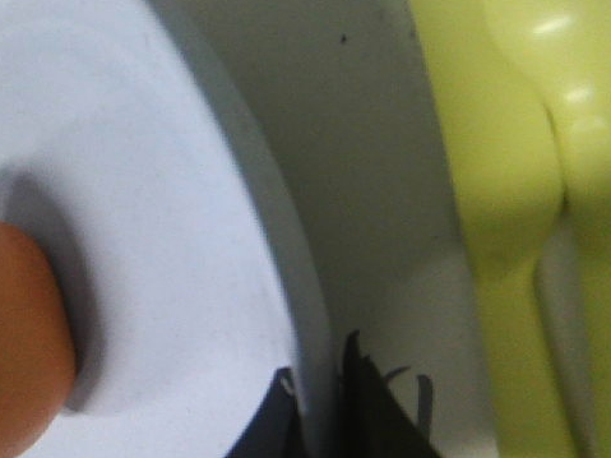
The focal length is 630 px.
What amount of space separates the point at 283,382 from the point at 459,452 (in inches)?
2.13

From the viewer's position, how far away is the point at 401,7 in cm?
14.0

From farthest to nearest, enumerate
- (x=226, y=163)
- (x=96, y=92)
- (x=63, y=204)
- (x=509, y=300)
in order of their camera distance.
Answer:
(x=63, y=204), (x=96, y=92), (x=509, y=300), (x=226, y=163)

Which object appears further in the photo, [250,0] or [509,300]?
[250,0]

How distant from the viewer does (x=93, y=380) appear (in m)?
0.179

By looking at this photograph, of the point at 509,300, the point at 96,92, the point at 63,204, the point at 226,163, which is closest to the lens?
the point at 226,163

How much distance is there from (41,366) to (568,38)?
5.66 inches

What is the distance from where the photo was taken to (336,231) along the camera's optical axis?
155mm

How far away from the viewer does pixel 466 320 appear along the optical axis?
132mm

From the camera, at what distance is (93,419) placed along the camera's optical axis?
18.2cm

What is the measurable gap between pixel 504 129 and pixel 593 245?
28mm

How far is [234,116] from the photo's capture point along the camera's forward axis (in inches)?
3.97

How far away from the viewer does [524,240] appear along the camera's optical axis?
0.121 metres

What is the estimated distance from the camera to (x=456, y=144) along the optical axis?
0.424 ft

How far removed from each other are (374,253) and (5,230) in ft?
0.330

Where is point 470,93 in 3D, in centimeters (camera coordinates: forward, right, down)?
(12.6, 3.3, -2.7)

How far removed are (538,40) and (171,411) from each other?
0.120 metres

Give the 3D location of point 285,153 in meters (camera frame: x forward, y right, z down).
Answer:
(0.164, -0.005, -0.020)

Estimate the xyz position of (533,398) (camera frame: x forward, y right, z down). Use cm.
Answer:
(12.1, 4.4, 3.3)

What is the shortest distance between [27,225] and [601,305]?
6.02 inches

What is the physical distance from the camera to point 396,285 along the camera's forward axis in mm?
144

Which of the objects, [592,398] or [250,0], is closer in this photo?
[592,398]

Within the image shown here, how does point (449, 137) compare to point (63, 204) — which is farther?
point (63, 204)
